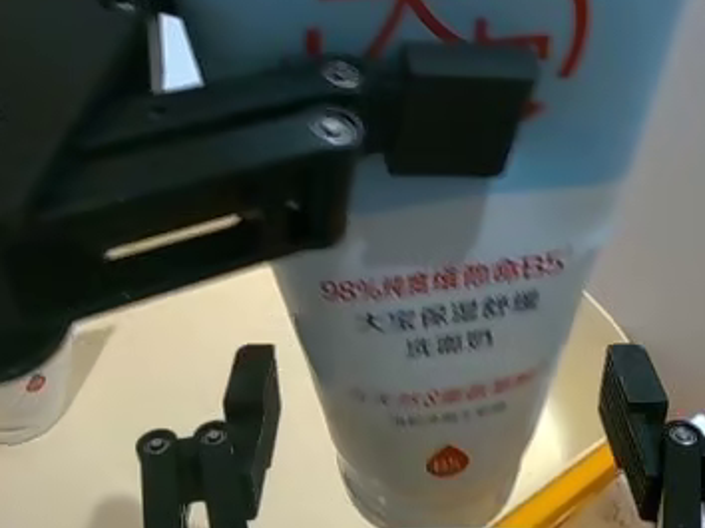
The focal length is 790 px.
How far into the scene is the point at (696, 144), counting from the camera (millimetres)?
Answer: Around 343 millimetres.
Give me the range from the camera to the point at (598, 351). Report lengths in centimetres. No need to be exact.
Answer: Around 41 centimetres.
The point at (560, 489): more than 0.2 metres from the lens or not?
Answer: Yes.
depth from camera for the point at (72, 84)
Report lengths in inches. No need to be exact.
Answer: Around 4 inches.
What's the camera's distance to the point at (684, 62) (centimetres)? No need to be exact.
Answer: Around 34 centimetres.
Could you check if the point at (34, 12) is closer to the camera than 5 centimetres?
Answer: No.
